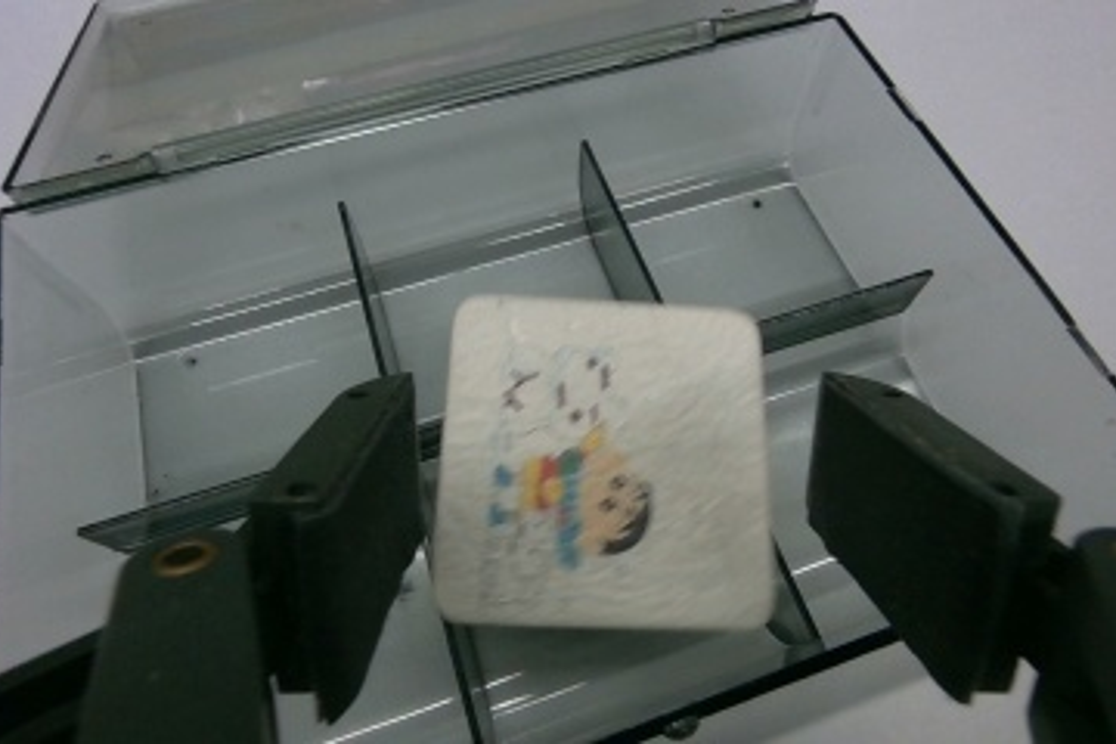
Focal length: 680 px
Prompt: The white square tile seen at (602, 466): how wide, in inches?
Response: 1.8 in

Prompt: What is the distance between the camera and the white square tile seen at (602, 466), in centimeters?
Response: 9.3 cm

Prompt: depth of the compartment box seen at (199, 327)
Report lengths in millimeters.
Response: 167 mm

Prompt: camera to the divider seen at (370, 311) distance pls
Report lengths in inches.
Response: 5.7 in

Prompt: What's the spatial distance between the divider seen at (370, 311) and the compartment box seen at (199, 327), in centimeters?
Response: 5.3 cm

